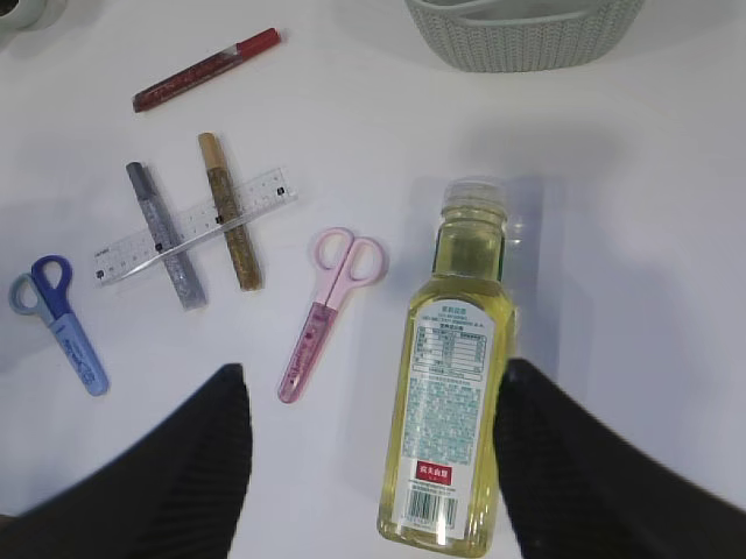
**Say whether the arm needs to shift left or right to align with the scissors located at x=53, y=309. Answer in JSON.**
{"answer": "left"}

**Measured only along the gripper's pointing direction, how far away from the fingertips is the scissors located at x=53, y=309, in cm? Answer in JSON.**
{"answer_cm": 28.9}

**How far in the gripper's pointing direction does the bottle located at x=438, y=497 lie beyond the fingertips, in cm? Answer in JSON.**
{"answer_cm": 11.2}

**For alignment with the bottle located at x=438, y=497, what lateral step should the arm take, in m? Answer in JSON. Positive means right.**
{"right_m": 0.036}

